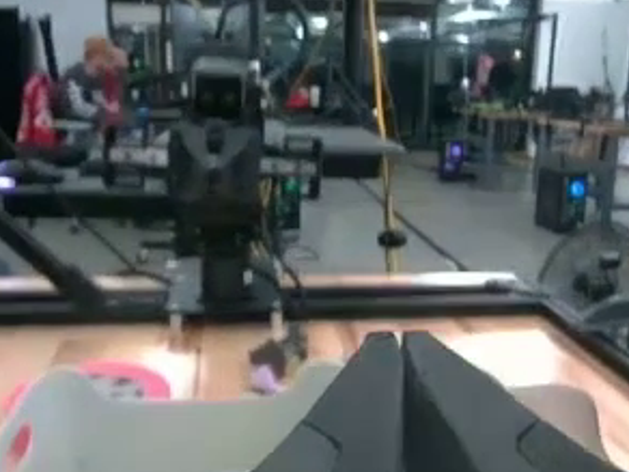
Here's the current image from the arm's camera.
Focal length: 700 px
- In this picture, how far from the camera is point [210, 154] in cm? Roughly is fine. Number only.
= 58
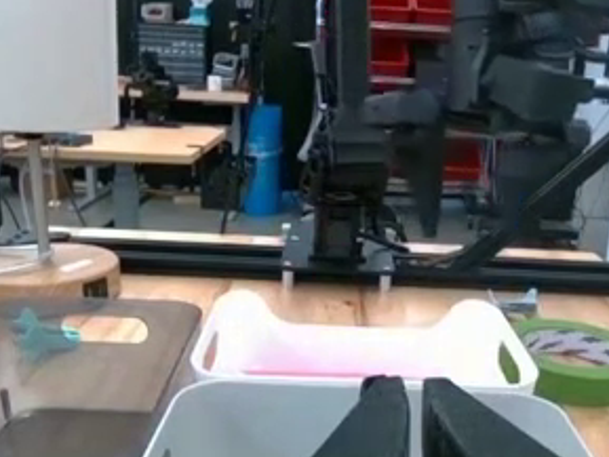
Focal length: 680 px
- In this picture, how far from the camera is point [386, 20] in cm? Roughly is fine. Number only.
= 454
